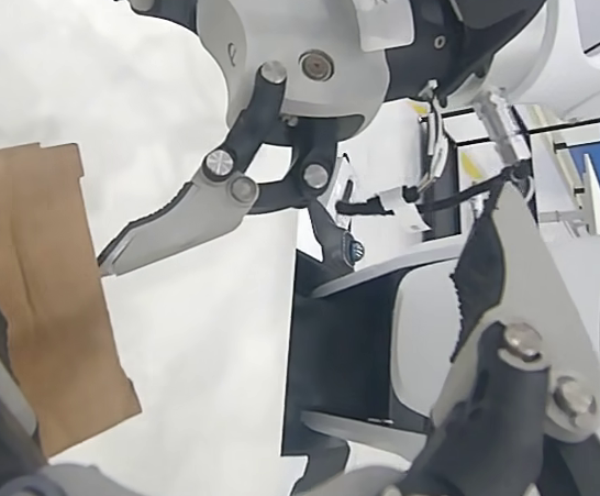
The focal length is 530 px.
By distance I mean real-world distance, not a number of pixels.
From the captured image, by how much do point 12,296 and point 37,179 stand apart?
0.107 feet

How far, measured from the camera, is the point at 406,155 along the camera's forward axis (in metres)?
2.30

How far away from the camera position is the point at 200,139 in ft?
1.13

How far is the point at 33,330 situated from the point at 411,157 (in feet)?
7.66

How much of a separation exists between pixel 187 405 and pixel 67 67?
207 millimetres

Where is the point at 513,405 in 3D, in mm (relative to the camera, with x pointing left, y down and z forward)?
(-30, 22, 83)

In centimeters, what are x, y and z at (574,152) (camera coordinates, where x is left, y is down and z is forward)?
(-216.6, -76.1, 434.8)

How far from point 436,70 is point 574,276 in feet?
1.10

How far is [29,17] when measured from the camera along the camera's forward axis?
0.764 feet

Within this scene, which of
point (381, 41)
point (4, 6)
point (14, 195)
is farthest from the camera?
point (4, 6)

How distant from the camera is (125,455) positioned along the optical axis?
28.1 centimetres

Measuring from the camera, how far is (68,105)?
9.97 inches

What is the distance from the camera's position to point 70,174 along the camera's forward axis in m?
0.15

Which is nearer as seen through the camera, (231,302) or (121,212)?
(121,212)

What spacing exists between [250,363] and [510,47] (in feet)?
0.89

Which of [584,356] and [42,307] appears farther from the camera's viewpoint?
[42,307]

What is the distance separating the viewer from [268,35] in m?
0.17

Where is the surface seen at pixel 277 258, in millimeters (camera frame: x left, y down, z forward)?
(18, 8, 423)

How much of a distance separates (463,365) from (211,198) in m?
0.09

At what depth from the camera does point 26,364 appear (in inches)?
5.45

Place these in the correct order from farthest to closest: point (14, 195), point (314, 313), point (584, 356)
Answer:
point (314, 313) → point (14, 195) → point (584, 356)

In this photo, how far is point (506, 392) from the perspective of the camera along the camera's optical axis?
8.4cm

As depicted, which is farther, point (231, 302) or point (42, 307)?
point (231, 302)
